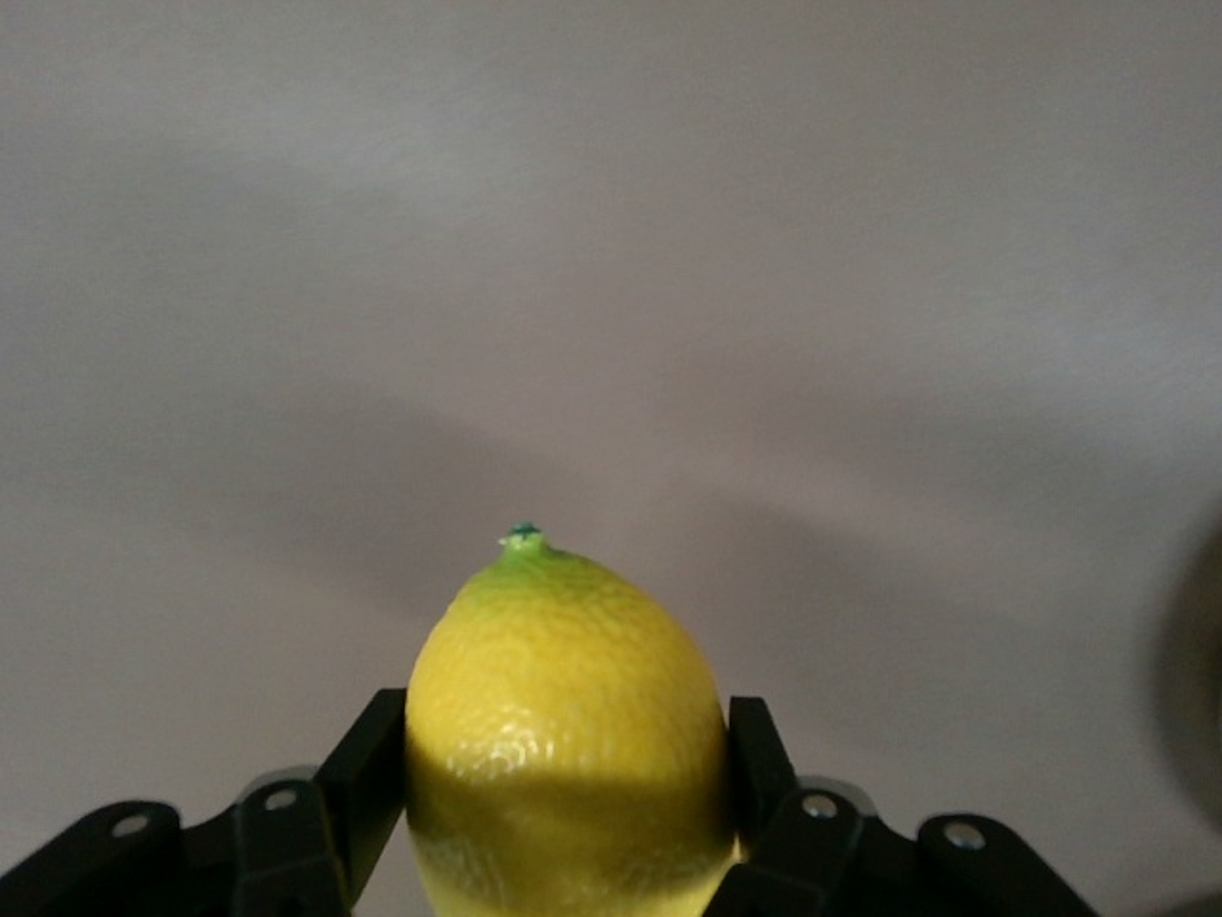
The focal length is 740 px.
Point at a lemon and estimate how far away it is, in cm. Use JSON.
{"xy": [569, 793], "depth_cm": 12.1}
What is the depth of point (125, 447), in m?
0.30
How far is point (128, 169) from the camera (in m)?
0.27
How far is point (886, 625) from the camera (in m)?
0.28
